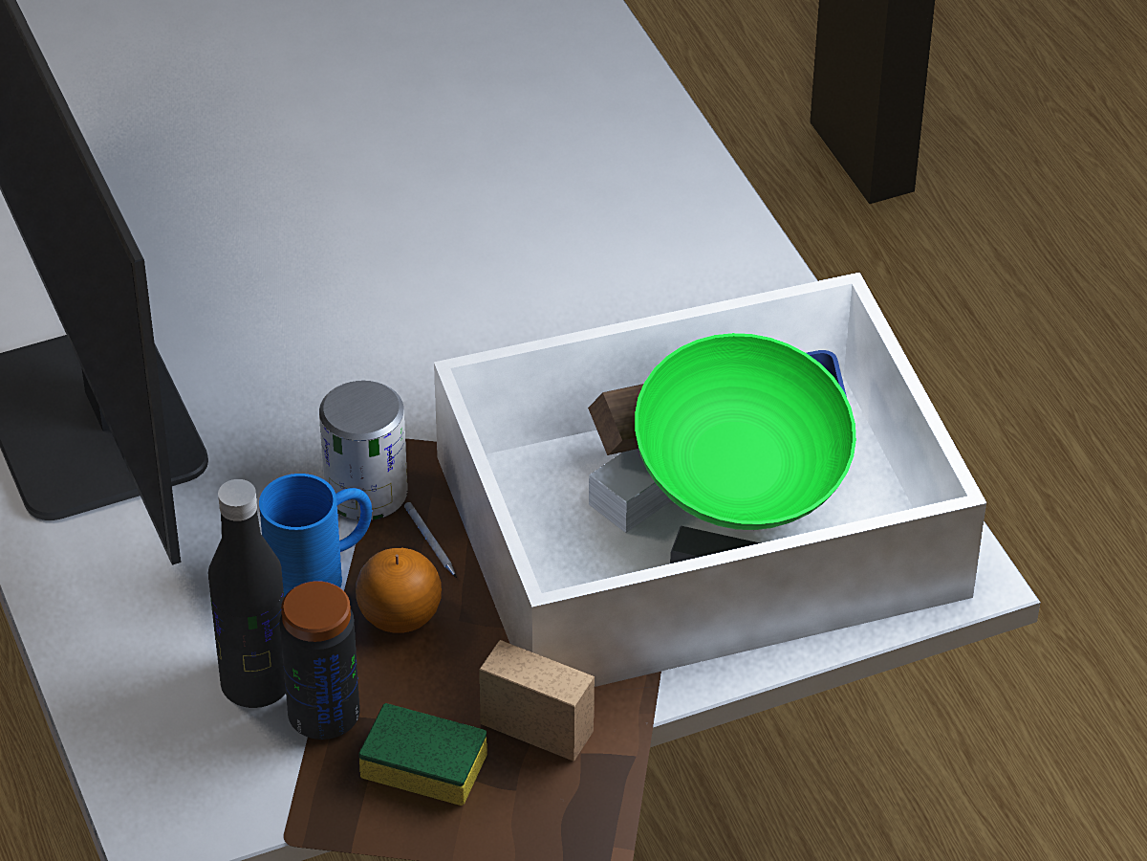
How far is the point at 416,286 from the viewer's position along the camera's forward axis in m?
3.06

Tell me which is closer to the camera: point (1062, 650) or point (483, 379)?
point (483, 379)

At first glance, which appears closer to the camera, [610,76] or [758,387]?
[758,387]

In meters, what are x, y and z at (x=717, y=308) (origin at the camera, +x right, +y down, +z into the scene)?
(0.129, -0.109, 2.870)

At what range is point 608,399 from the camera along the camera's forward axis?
2.82 m

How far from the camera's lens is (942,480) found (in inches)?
108.82

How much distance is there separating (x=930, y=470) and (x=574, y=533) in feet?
1.04

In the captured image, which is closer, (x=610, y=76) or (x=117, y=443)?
(x=117, y=443)

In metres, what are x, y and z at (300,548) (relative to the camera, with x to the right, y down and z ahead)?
(-0.231, 0.100, 2.720)

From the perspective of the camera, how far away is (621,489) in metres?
2.82

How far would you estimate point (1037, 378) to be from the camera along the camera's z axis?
4.02 m

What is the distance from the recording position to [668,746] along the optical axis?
359.9 cm

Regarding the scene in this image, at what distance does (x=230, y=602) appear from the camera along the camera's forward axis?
2.60m

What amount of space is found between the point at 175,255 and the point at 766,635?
2.424ft

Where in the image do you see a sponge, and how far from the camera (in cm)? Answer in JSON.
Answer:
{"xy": [422, 754], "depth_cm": 262.3}

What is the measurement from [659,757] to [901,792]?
27.3cm

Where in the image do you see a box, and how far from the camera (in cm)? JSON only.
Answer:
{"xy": [536, 699], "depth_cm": 262.6}

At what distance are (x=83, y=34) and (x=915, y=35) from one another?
119.5 centimetres

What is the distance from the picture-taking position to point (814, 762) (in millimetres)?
3584
